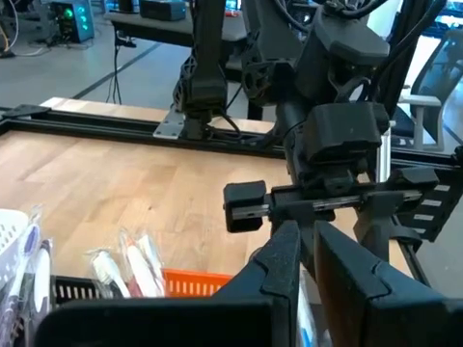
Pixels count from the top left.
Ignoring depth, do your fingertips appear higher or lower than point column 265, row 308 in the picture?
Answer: Higher
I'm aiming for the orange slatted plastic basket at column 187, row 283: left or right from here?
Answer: Left
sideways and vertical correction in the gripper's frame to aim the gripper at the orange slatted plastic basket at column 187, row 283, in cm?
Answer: 10.0 cm to the left and 15.8 cm down
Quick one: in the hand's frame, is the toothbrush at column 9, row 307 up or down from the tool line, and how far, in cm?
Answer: 13.9 cm down
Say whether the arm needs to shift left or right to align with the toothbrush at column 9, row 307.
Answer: Left
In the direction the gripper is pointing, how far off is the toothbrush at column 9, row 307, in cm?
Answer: ~11.1 cm
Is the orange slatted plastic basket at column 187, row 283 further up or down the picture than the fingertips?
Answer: Down
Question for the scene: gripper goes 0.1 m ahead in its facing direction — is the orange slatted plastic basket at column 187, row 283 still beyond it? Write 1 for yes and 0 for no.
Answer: 1
